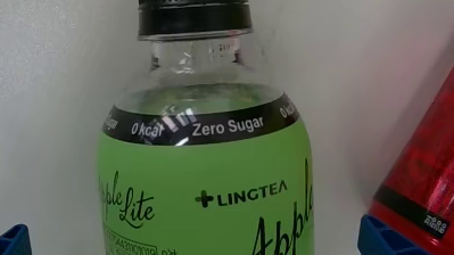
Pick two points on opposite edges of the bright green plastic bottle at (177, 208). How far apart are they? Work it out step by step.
Actual size ~ 5.7 cm
Edges: (101, 211), (311, 205)
Size in the image = sqrt((311 - 101)**2 + (211 - 205)**2) = 210 px
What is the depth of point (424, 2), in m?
0.179
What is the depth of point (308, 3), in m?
0.168
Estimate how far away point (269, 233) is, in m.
0.110
